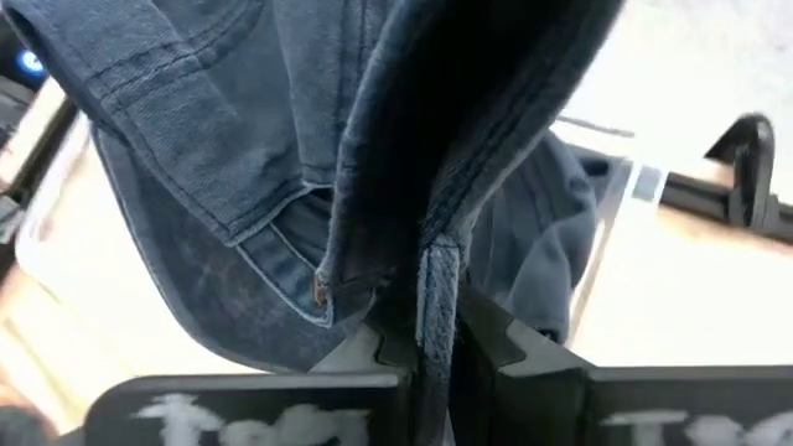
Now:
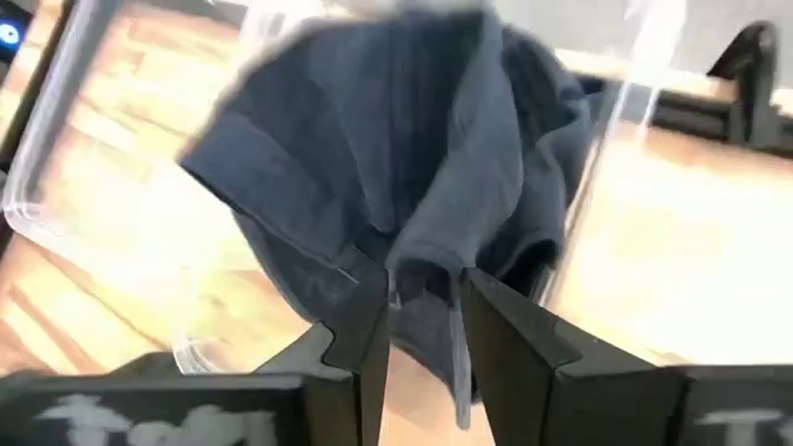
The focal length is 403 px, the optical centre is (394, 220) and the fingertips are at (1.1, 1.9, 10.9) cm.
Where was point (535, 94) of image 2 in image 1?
[545, 179]
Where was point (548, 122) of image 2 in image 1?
[556, 207]
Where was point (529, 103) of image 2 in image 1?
[538, 185]
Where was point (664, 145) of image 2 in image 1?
[669, 224]
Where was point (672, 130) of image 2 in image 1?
[676, 210]
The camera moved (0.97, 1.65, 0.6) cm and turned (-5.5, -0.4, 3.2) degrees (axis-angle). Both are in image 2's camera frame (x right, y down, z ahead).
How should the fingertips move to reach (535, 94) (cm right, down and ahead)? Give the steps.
Match in image 1: (545, 179)
Lens distortion: small
Corrected for the turn = (545, 179) rotated by (5.5, 0.4, -3.2) degrees = (547, 131)
Parallax in y = 131 - 94 = 37 px
Pixels from centre = 131 - 220 = -89 px
Depth = (focal length * move down - pixels from centre * move ahead) / parallax = (403 * 1.65 - (-89) * 0.6) / 37 = (664.95 - (-53.4)) / 37 = 718.35 / 37 = 19.4 cm
Right of the camera = (x - centre x) * depth / focal length = (535 - 394) * 19.4 / 403 = 6.8 cm
Down from the camera = (y - centre y) * depth / focal length = (94 - 220) * 19.4 / 403 = -6.1 cm
Offset = (right, down, depth) - fingertips = (6.8, -6.1, 19.4) - (1.1, 1.9, 10.9) = (5.7, -8.0, 8.5) cm
If I closed now, would that point be between the fingertips? no
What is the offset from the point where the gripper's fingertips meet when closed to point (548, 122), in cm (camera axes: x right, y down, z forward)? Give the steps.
Match in image 1: (556, 207)
Lens distortion: small
Corrected for the turn = (556, 207) rotated by (5.5, 0.4, -3.2) degrees = (559, 159)
Parallax in y = 159 - 122 = 37 px
Pixels from centre = 159 - 220 = -61 px
Depth = (focal length * move down - pixels from centre * move ahead) / parallax = (403 * 1.65 - (-61) * 0.6) / 37 = (664.95 - (-36.6)) / 37 = 701.55 / 37 = 19.0 cm
Right of the camera = (x - centre x) * depth / focal length = (548 - 394) * 19.0 / 403 = 7.3 cm
Down from the camera = (y - centre y) * depth / focal length = (122 - 220) * 19.0 / 403 = -4.6 cm
Offset = (right, down, depth) - fingertips = (7.3, -4.6, 19.0) - (1.1, 1.9, 10.9) = (6.2, -6.5, 8.1) cm
If I closed now, would that point be between the fingertips? no
